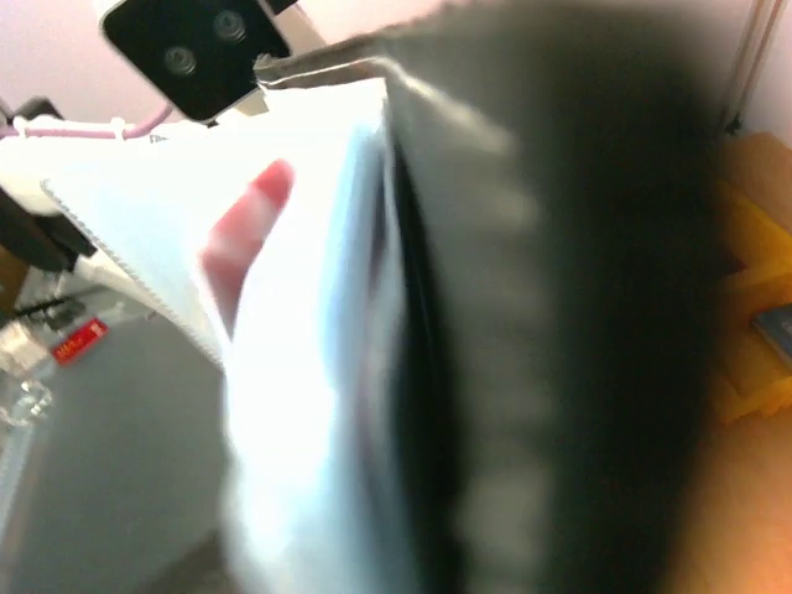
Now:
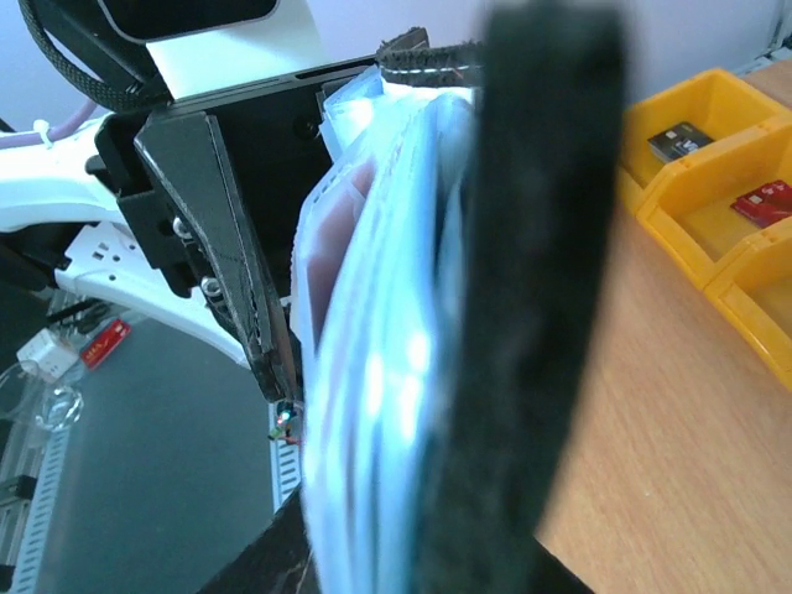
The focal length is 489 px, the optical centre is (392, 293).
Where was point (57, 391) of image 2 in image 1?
[24, 385]
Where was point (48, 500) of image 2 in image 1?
[6, 496]
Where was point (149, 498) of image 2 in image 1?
[118, 497]
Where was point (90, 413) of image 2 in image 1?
[57, 410]
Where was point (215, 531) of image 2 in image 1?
[187, 533]
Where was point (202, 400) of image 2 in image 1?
[179, 404]
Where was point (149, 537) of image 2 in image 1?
[115, 537]
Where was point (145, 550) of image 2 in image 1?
[111, 549]
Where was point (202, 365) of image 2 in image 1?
[181, 370]
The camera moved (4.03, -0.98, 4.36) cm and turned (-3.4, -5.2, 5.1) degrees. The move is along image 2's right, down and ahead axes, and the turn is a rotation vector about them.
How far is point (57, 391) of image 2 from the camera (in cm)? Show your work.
Match in image 1: (24, 385)
Lens distortion: small
Without the rotation = (24, 385) rotated by (3.4, 5.2, -5.1) degrees = (100, 379)
Shift in x = 100 - 57 = 43 px
Pixels from centre = 100 - 392 = -292 px
Depth = (focal length * move right - pixels from centre * move ahead) / shift = (489 * 4.03 - (-292) * 4.36) / 43 = (1970.67 - (-1273.12)) / 43 = 3243.79 / 43 = 75.4 cm
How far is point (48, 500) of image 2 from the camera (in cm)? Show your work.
Match in image 1: (6, 496)
Lens distortion: small
Without the rotation = (6, 496) rotated by (3.4, 5.2, -5.1) degrees = (97, 480)
Shift in x = 97 - 48 = 49 px
Pixels from centre = 97 - 392 = -295 px
Depth = (focal length * move right - pixels from centre * move ahead) / shift = (489 * 4.03 - (-295) * 4.36) / 49 = (1970.67 - (-1286.2)) / 49 = 3256.87 / 49 = 66.5 cm
